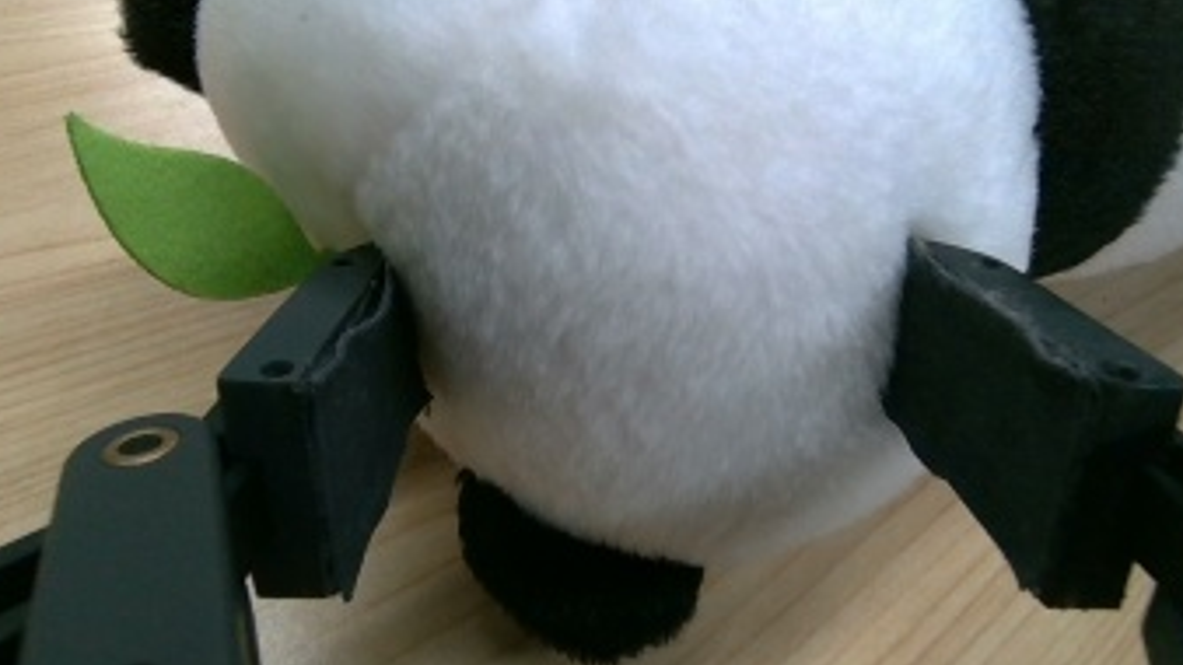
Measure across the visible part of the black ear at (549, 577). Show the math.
True size ≈ 3.8 cm
Edge pixels: (462, 541), (678, 631)
Apparent size = √((678 − 462)² + (631 − 541)²) = 234 px
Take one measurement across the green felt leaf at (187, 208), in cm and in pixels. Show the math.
True size ≈ 2.2 cm
Edge pixels: (167, 280), (203, 156)
Apparent size = √((203 − 167)² + (280 − 156)²) = 129 px
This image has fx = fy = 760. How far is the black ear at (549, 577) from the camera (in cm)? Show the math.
Depth = focal length × true size ÷ apparent size = 760 × 3.8 ÷ 234 = 12.3 cm
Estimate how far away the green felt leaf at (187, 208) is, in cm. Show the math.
Depth = focal length × true size ÷ apparent size = 760 × 2.2 ÷ 129 = 13.0 cm
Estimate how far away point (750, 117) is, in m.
0.096
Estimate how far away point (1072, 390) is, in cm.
6.6
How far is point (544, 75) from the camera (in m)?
0.095
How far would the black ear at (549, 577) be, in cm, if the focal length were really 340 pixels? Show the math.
Depth = focal length × true size ÷ apparent size = 340 × 3.8 ÷ 234 = 5.5 cm
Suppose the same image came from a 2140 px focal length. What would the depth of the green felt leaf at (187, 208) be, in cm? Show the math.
Depth = focal length × true size ÷ apparent size = 2140 × 2.2 ÷ 129 = 36.5 cm
